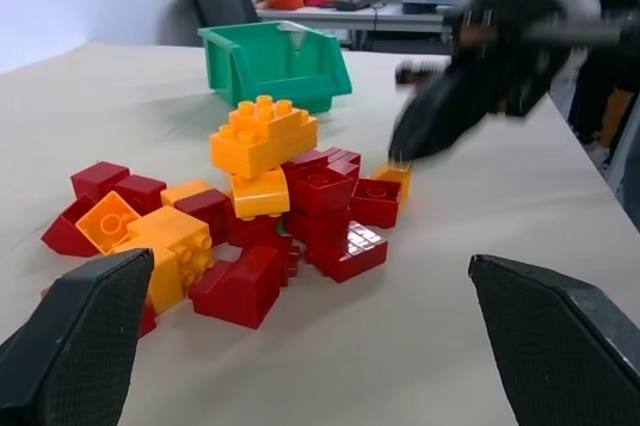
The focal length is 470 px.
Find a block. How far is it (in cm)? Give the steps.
Position in the image: (96, 181)
Edges: (76, 192), (127, 167)
Size in the image = √((127 − 76)² + (192 − 167)²) = 57 px
True size ≈ 3.7 cm
Depth = focal length × true size ÷ size in the image = 470 × 3.7 ÷ 57 = 30.5 cm
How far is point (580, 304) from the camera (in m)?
0.07
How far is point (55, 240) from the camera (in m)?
0.28
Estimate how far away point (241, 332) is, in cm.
22.9
